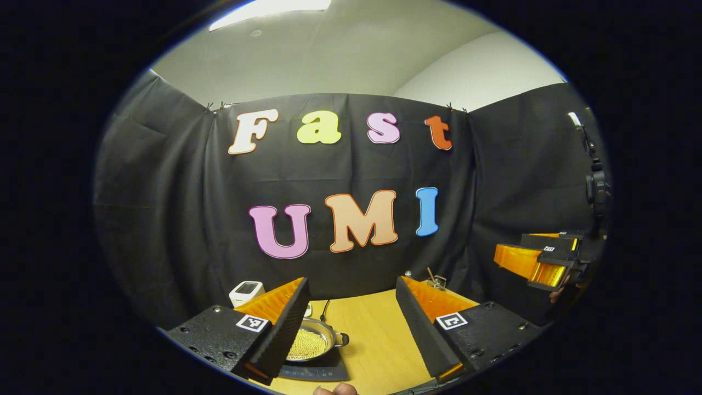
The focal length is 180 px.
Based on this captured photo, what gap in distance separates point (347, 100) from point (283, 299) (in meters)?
1.092

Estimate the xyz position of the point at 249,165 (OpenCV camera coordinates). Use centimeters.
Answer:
(-52.4, -20.1, 77.3)

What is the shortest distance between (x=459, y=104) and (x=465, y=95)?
110 millimetres

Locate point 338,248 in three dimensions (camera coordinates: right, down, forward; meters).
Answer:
(-0.061, 0.258, 0.797)

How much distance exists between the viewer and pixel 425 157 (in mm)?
893

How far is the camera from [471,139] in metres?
0.926

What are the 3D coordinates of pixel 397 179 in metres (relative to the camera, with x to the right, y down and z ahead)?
(0.234, -0.120, 0.859)

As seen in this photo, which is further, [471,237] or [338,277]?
[471,237]

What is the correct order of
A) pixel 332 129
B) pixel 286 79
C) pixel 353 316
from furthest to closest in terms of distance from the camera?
1. pixel 286 79
2. pixel 332 129
3. pixel 353 316

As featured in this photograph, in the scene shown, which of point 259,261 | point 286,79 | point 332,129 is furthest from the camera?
point 286,79

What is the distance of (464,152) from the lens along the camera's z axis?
0.926m

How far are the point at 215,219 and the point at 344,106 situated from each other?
100.4 centimetres

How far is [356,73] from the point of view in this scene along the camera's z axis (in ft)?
3.891

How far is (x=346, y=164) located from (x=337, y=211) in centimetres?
26.0

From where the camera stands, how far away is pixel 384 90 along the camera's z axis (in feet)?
4.574

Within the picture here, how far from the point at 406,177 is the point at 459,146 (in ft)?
1.638

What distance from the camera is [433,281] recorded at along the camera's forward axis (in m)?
0.750

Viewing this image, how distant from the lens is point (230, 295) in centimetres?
50.8

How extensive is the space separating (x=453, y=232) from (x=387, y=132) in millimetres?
766

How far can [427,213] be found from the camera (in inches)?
34.76

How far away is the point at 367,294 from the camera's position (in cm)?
82.3

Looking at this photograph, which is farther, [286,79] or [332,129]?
[286,79]

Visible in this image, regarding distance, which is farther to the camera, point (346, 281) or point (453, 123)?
point (453, 123)
